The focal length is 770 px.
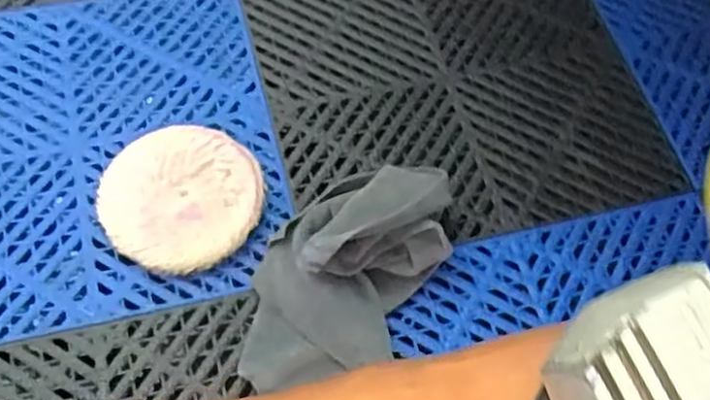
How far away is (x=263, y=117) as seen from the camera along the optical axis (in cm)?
82.2

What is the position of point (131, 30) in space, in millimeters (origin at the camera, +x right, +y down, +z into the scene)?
(-252, -191, 870)

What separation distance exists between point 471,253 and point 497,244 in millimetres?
28

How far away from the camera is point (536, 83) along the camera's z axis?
0.864 metres

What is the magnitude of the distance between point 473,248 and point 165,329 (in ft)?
0.987

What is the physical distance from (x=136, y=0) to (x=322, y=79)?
0.763 feet

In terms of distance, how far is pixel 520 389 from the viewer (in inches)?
13.37

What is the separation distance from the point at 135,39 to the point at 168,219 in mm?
250

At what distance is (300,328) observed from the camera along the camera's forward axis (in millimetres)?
678

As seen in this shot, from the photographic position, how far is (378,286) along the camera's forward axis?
2.301ft

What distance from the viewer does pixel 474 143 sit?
0.816 meters

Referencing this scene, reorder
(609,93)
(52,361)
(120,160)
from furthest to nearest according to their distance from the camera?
(609,93) → (120,160) → (52,361)

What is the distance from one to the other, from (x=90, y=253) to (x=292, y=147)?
227 millimetres

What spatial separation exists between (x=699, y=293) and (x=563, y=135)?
0.570 m

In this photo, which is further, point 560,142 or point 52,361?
point 560,142

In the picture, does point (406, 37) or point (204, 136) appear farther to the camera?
point (406, 37)

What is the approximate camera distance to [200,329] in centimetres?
69.4

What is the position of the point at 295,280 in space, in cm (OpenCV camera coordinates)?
(-5.3, 7.2, 68.4)

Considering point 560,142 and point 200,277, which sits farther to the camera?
point 560,142

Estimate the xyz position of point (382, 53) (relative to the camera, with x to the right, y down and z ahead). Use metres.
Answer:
(0.031, -0.164, 0.876)

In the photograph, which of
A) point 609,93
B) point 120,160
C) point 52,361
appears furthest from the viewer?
point 609,93

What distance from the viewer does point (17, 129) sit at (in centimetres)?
78.9

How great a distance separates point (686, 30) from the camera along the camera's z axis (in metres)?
0.888
